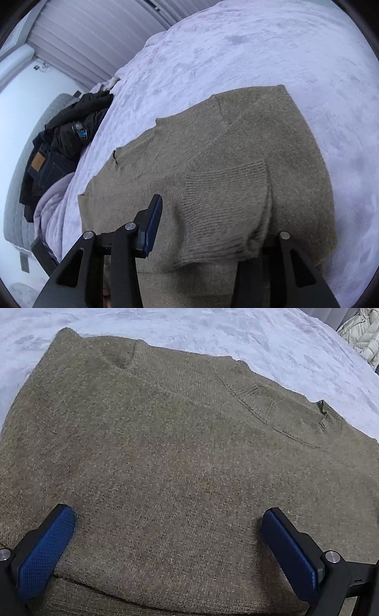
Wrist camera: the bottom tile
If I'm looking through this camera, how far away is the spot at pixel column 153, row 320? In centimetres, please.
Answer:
24.8
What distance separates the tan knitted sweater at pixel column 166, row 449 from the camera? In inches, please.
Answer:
5.0
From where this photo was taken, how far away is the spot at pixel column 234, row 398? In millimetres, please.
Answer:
182
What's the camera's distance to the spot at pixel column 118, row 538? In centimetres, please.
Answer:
9.1
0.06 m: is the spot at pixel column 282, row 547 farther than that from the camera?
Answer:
yes
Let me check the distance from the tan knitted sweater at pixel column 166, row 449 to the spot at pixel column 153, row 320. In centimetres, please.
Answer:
21.7
